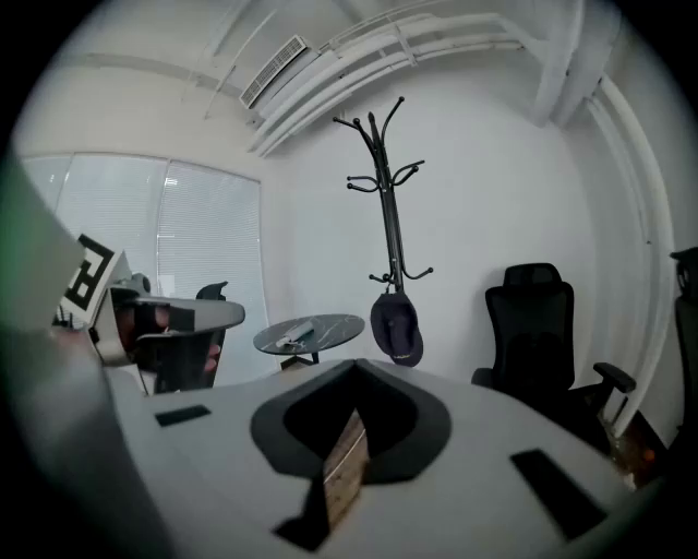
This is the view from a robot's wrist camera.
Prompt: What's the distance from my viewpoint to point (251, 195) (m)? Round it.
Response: I'd say 1.68 m.

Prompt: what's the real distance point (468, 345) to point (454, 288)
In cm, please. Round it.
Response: About 40 cm.

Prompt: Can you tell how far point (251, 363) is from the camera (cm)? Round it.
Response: I'd say 155 cm.

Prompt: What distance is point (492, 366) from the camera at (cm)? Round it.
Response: Roughly 83 cm from the viewpoint.

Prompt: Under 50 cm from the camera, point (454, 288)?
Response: no

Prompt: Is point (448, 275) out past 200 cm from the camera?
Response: no

